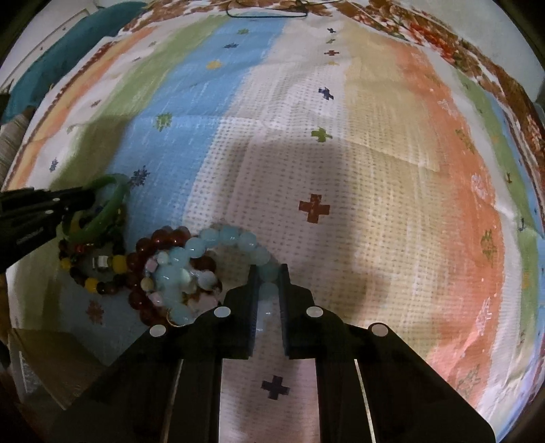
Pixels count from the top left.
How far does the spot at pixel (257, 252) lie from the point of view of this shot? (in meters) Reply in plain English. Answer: The distance between the lens and the spot at pixel (257, 252) is 0.120 meters.
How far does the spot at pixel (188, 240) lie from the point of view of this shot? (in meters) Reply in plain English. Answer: The distance between the lens and the spot at pixel (188, 240) is 0.122 meters.
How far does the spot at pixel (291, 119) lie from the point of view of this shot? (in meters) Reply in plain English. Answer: The distance between the lens and the spot at pixel (291, 119) is 0.154 meters.
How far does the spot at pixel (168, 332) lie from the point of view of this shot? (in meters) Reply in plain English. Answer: The distance between the lens and the spot at pixel (168, 332) is 0.063 meters.
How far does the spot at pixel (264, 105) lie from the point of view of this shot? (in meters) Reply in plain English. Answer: The distance between the lens and the spot at pixel (264, 105) is 0.160 meters.
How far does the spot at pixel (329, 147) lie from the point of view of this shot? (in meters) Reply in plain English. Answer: The distance between the lens and the spot at pixel (329, 147) is 0.144 meters.
